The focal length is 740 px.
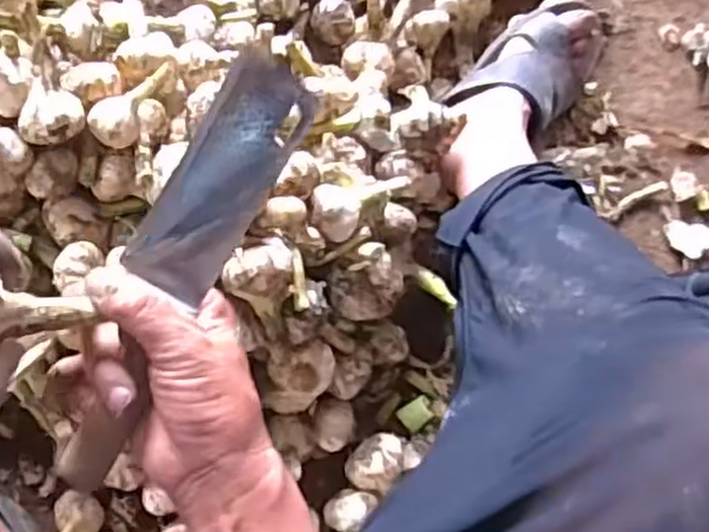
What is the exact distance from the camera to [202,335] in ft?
1.161

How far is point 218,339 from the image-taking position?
1.191ft

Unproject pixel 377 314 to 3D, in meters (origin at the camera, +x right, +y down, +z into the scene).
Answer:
(0.013, 0.046, 0.707)

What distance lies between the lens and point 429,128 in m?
0.727

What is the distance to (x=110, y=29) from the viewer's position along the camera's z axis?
0.669m

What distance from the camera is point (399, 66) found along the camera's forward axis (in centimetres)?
84.5

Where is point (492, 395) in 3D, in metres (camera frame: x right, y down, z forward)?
(0.081, 0.084, 0.508)

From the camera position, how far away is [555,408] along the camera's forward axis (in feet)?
1.466

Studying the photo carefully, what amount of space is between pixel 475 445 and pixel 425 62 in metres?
0.531

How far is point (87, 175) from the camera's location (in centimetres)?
60.3

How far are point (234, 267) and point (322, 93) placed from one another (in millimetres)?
207

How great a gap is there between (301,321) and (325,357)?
0.054 meters

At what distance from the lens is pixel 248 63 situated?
36.1 cm

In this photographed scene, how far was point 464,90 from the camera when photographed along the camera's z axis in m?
0.829

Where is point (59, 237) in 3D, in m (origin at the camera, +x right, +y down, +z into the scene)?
(-0.257, -0.025, 0.600)
